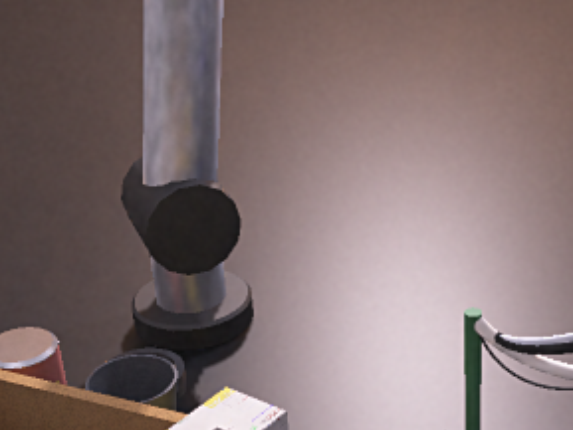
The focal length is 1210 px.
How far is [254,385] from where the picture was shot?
1.320 metres

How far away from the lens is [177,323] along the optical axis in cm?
138.2

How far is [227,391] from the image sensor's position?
923 mm

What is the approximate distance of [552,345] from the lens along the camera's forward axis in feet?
3.335

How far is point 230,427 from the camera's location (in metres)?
0.881

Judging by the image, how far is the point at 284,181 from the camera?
1796mm
